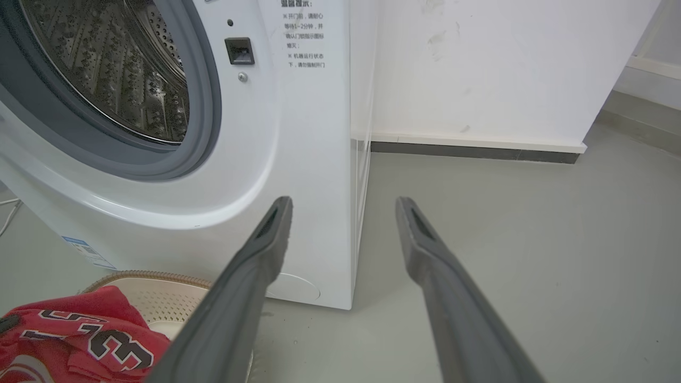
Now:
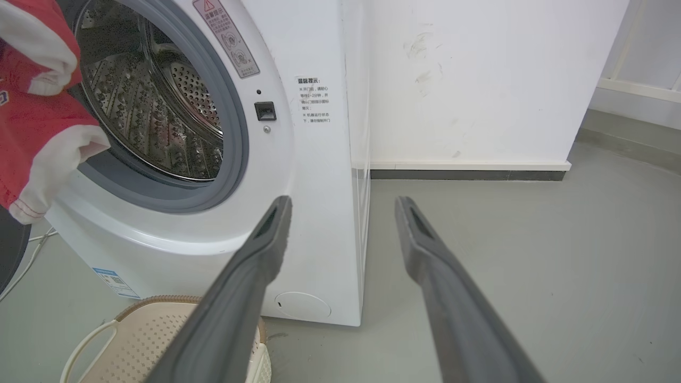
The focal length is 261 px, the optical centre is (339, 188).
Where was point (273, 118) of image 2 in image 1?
[251, 61]
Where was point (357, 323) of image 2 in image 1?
[348, 307]
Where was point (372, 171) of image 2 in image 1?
[373, 143]
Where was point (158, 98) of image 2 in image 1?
[134, 47]
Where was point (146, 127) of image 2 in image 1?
[118, 81]
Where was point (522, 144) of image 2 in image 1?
[538, 122]
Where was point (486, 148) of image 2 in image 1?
[498, 123]
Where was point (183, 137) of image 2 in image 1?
[162, 94]
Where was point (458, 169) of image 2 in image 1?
[466, 146]
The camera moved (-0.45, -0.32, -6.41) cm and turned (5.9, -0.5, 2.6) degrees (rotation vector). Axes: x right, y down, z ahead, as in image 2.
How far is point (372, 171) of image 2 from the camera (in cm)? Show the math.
Same point in image 1: (373, 143)
Lens distortion: small
Corrected for the turn = (373, 143) rotated by (-5.9, 0.5, -2.6) degrees = (373, 169)
Shift in y = 169 - 171 = -2 px, too small to triangulate
Depth by eye ≈ 101.6 cm
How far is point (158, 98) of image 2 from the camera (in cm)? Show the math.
Same point in image 1: (134, 47)
Lens distortion: too large to triangulate
Depth by eye ≈ 68.8 cm
